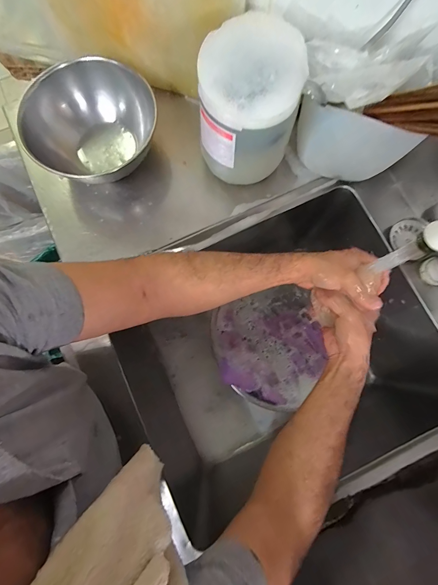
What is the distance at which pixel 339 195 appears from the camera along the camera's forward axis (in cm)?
55.6

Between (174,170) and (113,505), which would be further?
(174,170)

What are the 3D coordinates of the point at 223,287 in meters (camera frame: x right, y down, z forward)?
(0.006, -0.006, 0.347)

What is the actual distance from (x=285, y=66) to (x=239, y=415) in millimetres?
697

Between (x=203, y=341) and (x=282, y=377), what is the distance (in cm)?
22.9

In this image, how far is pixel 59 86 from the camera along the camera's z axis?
494 millimetres

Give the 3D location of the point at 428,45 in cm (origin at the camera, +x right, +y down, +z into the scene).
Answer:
(28.6, -33.6, 38.9)

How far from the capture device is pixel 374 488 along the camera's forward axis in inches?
16.84

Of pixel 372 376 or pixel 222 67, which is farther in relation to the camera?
pixel 372 376

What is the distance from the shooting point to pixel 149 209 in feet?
1.945

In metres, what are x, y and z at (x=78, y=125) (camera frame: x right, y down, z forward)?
(-0.257, -0.306, 0.524)

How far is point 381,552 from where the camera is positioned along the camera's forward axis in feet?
1.060

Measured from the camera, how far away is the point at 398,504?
37.9 centimetres

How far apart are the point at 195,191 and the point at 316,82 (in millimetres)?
279

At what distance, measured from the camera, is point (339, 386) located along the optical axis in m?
0.357

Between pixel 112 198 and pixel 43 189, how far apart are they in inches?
4.93

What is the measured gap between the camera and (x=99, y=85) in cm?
49.1

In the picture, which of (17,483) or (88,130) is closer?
(17,483)

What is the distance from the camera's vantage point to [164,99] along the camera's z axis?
1.888 ft

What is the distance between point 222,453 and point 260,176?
64.1cm

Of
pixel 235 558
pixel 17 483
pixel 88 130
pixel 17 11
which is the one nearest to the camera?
pixel 17 483

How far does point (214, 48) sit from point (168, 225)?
31.7 cm

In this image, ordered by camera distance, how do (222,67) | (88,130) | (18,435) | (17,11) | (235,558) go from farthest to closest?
(17,11)
(88,130)
(222,67)
(235,558)
(18,435)
